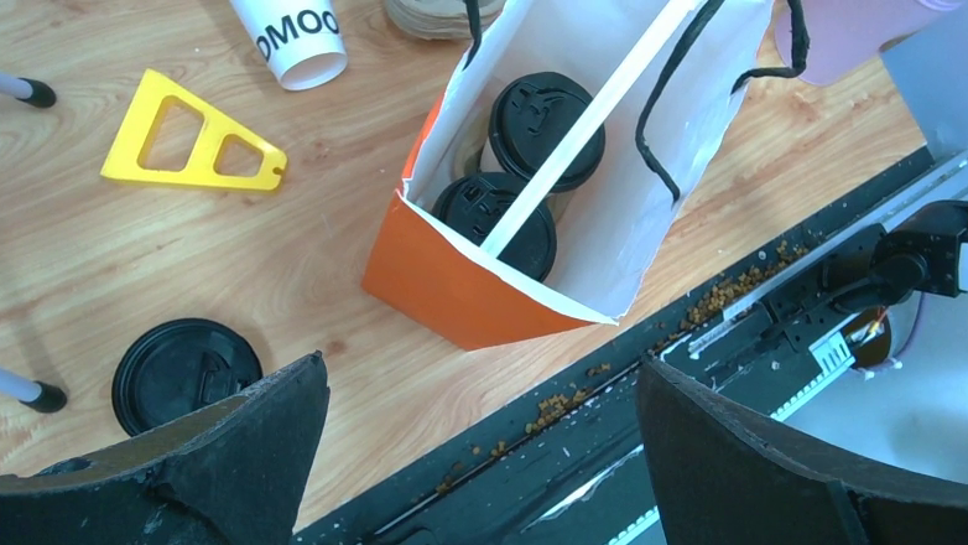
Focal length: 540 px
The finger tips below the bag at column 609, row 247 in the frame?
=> Yes
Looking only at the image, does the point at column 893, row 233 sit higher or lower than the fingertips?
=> Higher
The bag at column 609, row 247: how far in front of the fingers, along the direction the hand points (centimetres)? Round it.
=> Roughly 13 centimeters
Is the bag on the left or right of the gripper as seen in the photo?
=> Right
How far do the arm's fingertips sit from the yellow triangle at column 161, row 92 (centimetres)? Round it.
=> Roughly 42 centimeters
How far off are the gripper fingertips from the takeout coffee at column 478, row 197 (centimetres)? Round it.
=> Roughly 21 centimeters
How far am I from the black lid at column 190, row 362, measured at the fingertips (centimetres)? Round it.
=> Roughly 31 centimeters
